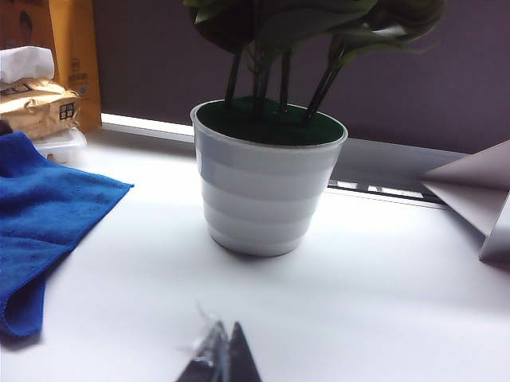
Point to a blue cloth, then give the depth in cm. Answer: (44, 223), 38.9cm
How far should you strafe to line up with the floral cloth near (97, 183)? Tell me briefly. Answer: I can't spot any floral cloth.
